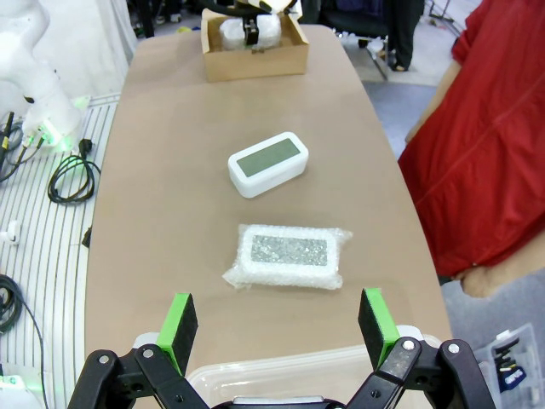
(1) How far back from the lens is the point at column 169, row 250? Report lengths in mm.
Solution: Roughly 488 mm.
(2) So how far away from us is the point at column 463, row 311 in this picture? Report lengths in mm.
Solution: Roughly 1338 mm.
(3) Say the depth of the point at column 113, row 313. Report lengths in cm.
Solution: 43.1 cm or so.
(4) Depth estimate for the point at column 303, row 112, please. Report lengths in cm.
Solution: I'd estimate 64.9 cm.
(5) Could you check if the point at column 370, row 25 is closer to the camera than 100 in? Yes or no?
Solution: Yes.
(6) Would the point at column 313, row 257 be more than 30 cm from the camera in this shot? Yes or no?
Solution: Yes.
